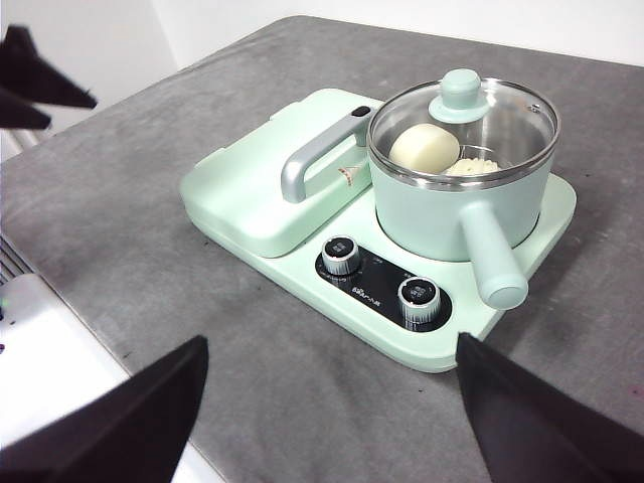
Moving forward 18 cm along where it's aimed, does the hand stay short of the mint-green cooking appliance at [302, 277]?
yes
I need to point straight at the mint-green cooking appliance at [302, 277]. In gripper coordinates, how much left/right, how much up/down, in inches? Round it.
1 left, 4 down
